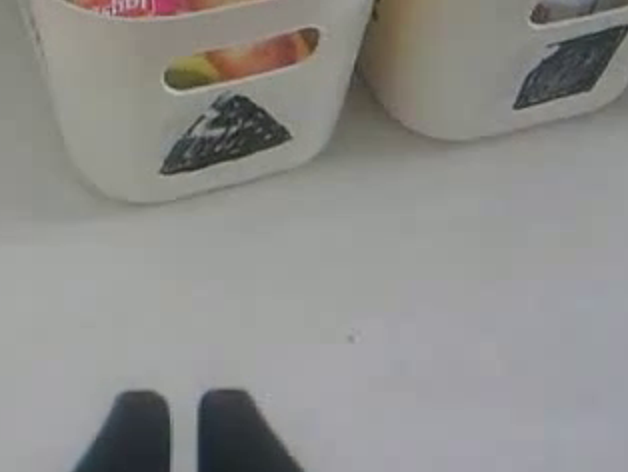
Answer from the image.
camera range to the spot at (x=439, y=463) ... 45.4 cm
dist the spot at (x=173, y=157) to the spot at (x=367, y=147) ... 12.7 cm
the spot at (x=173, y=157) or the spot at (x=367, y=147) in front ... the spot at (x=173, y=157)
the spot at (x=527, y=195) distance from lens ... 55.3 cm
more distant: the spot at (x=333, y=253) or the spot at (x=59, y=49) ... the spot at (x=333, y=253)
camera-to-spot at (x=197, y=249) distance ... 50.8 cm
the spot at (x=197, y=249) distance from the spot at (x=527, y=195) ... 18.2 cm
